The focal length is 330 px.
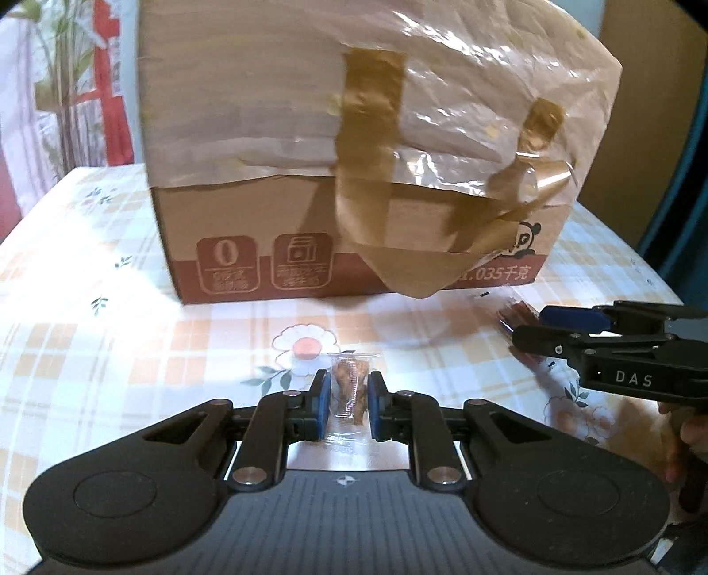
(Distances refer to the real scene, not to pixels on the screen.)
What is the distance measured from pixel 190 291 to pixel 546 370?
9.64 inches

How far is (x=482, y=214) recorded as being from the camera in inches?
7.37

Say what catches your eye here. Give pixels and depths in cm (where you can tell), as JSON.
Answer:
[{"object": "large brown cardboard box", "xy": [354, 248], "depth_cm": 16.5}, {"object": "small clear-wrapped brown snack", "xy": [350, 394]}]

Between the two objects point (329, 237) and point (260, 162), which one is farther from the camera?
point (329, 237)

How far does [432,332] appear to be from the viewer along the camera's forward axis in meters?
0.213

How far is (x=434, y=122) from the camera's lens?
5.76 inches

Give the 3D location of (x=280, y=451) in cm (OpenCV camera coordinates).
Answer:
(-1.5, 3.5, 6.9)

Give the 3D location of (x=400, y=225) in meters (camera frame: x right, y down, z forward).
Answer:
(0.030, -0.042, 0.182)

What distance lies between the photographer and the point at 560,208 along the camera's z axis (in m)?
0.208

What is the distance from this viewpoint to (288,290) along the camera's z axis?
0.688 ft

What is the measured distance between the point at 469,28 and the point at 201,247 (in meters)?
0.186

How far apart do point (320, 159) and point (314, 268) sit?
71 millimetres

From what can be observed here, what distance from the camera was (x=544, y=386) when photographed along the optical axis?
18.7 centimetres

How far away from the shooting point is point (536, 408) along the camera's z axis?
174mm

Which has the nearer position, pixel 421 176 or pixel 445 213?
pixel 421 176

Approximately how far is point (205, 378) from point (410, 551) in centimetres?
15.4

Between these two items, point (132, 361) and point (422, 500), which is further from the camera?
point (132, 361)

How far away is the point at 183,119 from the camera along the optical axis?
122 millimetres
